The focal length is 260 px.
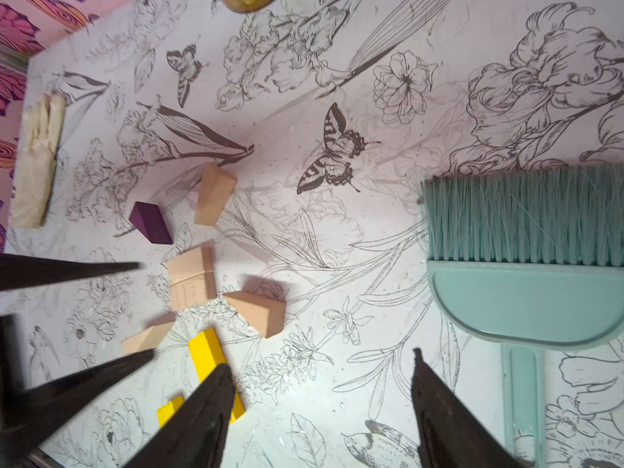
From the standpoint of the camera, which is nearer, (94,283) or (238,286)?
(238,286)

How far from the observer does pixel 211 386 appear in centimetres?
8.4

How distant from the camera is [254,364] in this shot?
0.282 metres

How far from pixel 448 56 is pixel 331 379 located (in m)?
0.286

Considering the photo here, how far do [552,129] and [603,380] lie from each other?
16.0 centimetres

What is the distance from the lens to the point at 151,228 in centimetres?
33.9

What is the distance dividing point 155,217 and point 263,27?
0.852 ft

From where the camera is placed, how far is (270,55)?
0.997ft

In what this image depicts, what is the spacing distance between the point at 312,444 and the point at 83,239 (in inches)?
18.21

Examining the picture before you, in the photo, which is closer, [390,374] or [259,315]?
[390,374]

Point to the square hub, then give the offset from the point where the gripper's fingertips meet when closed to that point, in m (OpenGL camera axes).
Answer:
(190, 283), offset (-0.144, -0.005, -0.215)

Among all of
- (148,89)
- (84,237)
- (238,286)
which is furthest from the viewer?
(84,237)

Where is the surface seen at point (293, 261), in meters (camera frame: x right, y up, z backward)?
(-0.018, -0.026, -0.271)

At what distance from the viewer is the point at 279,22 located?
0.303m

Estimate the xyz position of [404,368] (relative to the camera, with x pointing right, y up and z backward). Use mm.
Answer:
(77, -104, -217)

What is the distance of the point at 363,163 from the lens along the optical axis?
245 mm

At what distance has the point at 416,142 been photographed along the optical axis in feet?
0.739

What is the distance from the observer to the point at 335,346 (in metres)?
0.244
